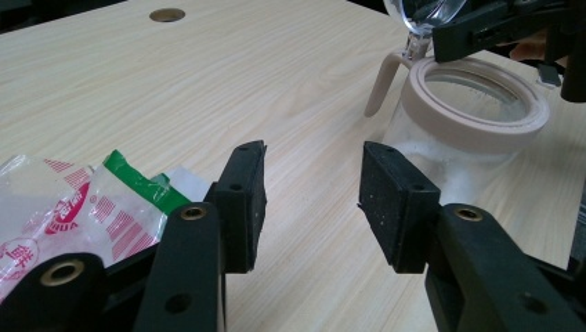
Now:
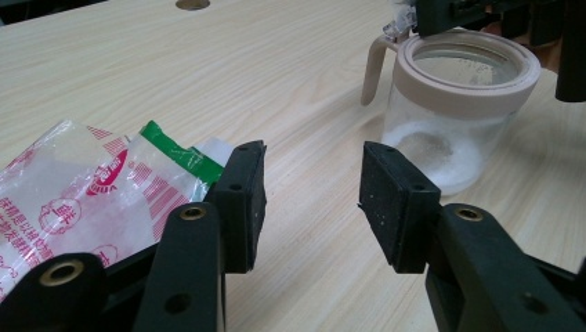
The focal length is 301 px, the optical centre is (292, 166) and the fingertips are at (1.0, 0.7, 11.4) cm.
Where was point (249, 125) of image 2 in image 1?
[225, 142]
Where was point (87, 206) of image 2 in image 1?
[46, 246]
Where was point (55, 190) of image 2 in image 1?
[10, 230]
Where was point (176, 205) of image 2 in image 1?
[139, 245]
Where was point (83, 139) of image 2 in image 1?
[40, 173]
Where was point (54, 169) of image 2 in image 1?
[9, 207]
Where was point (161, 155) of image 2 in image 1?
[125, 188]
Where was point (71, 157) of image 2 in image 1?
[28, 192]
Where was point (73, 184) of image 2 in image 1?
[31, 222]
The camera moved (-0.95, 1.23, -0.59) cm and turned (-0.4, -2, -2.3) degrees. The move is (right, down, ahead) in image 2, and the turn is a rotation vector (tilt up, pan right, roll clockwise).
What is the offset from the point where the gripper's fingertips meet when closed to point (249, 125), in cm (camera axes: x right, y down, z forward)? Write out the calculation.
In image 1: (225, 142)
Lens distortion: small
Corrected for the turn = (225, 142) rotated by (0.4, 2, 2.3) degrees = (237, 138)
Parallax in y = 138 − 125 = 13 px
Pixels from centre = 138 − 166 = -28 px
Depth = (focal length × move down − pixels from centre × move ahead) / parallax = (301 × 1.23 − (-28) × (-0.59)) / 13 = (370.23 − 16.52) / 13 = 353.71 / 13 = 27.2 cm
Right of the camera = (x − centre x) × depth / focal length = (249 − 292) × 27.2 / 301 = -3.9 cm
Down from the camera = (y − centre y) × depth / focal length = (125 − 166) × 27.2 / 301 = -3.7 cm
Offset = (right, down, depth) − fingertips = (-3.9, -3.7, 27.2) − (1.0, 0.7, 11.4) = (-4.9, -4.4, 15.8) cm
If I closed now, would that point be between the fingertips? no
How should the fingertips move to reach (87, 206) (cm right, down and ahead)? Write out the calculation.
In image 1: (46, 246)
Lens distortion: small
Corrected for the turn = (46, 246) rotated by (0.4, 2, 2.3) degrees = (61, 232)
Parallax in x = 61 − 87 = -26 px
Pixels from centre = 61 − 292 = -231 px
Depth = (focal length × move right − pixels from centre × move ahead) / parallax = (301 × (-0.95) − (-231) × (-0.59)) / (-26) = (-285.95 − 136.29) / (-26) = -422.24 / (-26) = 16.2 cm
Right of the camera ≈ -11.2 cm
Down from the camera ≈ 2.2 cm
Offset = (right, down, depth) − fingertips = (-11.2, 2.2, 16.2) − (1.0, 0.7, 11.4) = (-12.2, 1.5, 4.8) cm
If I closed now, would that point be between the fingertips? no
